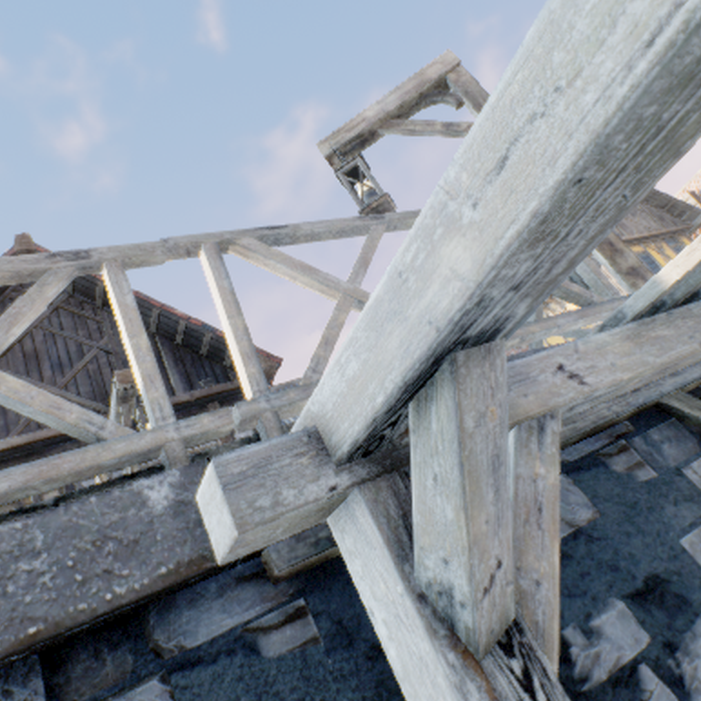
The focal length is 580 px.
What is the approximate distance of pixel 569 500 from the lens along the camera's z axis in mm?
2907

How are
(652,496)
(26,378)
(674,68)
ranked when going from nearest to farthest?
1. (674,68)
2. (652,496)
3. (26,378)

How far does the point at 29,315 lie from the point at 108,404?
20.9ft

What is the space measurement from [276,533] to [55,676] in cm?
95

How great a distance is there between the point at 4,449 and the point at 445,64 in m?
6.98

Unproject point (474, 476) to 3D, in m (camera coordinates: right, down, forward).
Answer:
(0.27, 0.26, 1.31)

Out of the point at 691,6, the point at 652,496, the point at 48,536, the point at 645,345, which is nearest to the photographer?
the point at 691,6

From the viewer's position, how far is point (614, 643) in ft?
8.14

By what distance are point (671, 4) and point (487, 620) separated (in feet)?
4.18

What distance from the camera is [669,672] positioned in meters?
2.46

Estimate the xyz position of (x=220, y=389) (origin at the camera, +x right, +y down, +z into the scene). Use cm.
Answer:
(-201, 55, 901)

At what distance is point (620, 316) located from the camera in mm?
2354

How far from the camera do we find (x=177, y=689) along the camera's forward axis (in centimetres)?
197

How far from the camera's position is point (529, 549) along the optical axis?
1687 mm

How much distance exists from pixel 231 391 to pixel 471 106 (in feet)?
19.1

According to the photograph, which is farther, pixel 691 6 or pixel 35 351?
pixel 35 351

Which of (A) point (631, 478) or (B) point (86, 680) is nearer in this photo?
(B) point (86, 680)

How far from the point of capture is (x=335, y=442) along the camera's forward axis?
5.07ft

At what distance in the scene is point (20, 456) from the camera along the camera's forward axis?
25.5 feet

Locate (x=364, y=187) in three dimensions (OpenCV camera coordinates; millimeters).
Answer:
(114, -1438, 4944)

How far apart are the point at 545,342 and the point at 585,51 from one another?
23368mm

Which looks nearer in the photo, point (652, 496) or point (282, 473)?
point (282, 473)

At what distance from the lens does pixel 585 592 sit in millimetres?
2599
